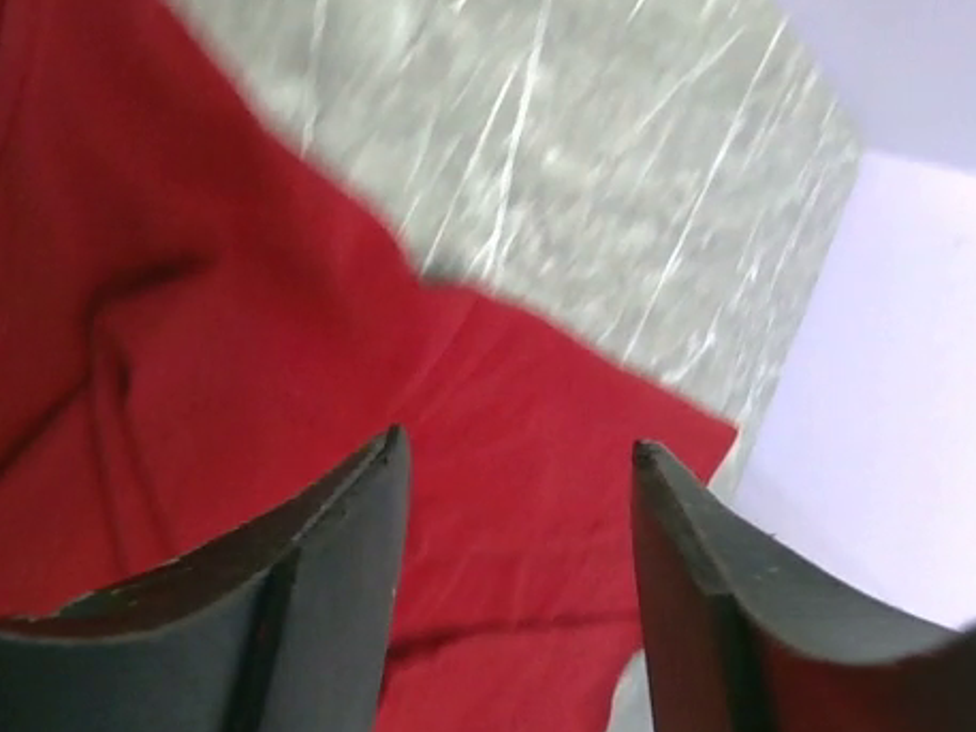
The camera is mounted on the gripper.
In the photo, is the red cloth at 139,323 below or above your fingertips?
above
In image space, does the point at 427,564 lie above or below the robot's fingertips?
below
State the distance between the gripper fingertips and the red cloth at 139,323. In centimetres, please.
9.8
